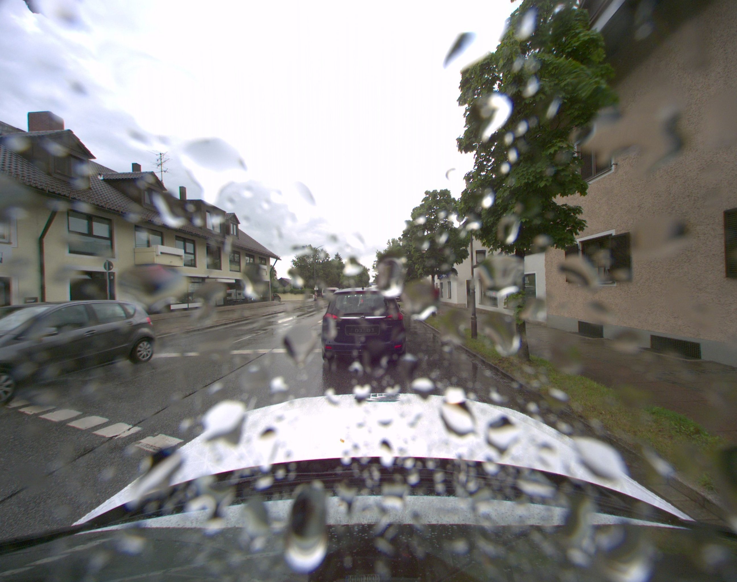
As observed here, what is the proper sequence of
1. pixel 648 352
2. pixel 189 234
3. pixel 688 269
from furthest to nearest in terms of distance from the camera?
pixel 189 234, pixel 648 352, pixel 688 269

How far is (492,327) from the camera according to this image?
10.7 m

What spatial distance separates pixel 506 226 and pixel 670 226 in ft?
12.7

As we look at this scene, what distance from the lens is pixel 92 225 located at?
14.5m

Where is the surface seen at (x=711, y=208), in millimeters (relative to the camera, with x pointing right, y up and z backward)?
(6014, 1416, -4904)

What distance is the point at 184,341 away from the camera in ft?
26.7

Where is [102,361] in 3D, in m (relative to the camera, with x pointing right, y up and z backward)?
(-5.45, -1.44, -5.54)

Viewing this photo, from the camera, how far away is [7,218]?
1120 centimetres

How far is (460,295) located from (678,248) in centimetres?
1751

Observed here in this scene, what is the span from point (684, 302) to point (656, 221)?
177cm

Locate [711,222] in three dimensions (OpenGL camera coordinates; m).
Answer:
(6.02, 1.17, -4.91)

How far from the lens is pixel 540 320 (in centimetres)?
1060

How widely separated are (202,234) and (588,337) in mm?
24897

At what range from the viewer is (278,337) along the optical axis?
9590mm

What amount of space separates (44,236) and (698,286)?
22.0m

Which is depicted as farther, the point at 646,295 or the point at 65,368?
the point at 646,295

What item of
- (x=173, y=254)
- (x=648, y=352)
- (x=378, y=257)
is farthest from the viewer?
(x=378, y=257)

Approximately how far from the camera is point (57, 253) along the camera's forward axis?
12.8m

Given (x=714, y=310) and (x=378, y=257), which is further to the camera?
(x=378, y=257)

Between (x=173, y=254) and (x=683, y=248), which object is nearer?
(x=683, y=248)

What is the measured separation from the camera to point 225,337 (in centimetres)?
1038

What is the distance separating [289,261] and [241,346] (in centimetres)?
4944

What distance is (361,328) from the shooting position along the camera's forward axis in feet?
17.8
